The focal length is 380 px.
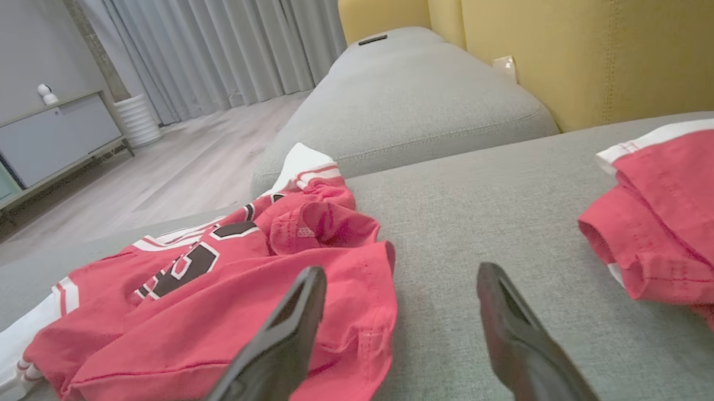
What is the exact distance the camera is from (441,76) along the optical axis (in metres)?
0.871

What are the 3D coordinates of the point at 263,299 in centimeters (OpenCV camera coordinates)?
(-4.8, 5.1, 19.5)

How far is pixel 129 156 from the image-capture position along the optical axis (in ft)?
10.217

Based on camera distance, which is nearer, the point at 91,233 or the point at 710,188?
the point at 710,188

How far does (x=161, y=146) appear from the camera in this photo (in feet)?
10.280

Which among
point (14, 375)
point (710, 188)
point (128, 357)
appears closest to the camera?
point (710, 188)

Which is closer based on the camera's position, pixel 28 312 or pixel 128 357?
pixel 128 357

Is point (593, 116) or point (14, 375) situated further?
point (593, 116)

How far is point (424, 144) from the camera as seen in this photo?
621 mm

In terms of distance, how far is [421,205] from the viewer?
31.1 centimetres

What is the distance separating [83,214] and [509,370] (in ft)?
7.906

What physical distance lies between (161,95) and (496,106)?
4.064m

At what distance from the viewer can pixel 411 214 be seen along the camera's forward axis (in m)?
0.300

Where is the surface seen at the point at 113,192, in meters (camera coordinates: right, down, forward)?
(-1.361, -0.036, 2.253)

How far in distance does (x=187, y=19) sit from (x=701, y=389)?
13.930 ft

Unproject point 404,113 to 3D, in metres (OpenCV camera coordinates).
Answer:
(0.086, -0.155, 0.693)

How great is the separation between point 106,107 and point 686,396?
342.6 centimetres

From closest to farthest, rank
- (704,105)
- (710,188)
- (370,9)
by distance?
(710,188)
(704,105)
(370,9)

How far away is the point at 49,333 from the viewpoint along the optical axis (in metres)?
0.228

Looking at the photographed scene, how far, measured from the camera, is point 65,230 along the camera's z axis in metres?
1.849

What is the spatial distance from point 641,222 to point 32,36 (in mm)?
3791

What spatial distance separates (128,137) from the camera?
3.153 metres

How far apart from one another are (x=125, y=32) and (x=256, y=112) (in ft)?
4.998
